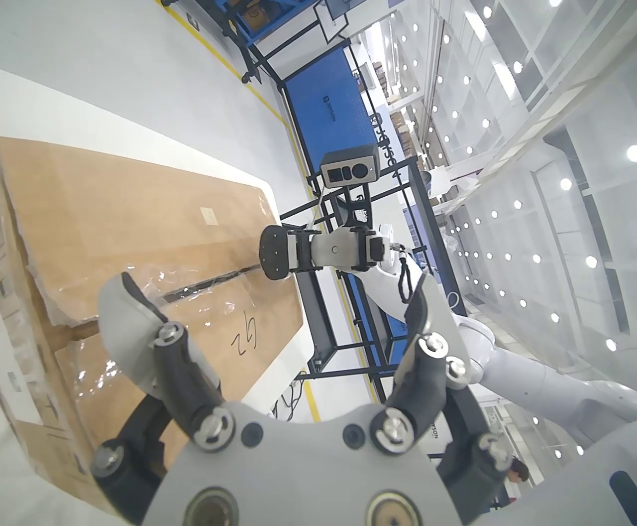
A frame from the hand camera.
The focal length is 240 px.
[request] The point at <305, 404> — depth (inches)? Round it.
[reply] 69
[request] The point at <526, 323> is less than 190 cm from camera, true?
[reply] no
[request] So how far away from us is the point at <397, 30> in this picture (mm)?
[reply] 3938
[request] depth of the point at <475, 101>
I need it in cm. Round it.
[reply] 409
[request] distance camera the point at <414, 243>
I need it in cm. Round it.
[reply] 281
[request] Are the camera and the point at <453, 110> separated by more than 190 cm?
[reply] yes
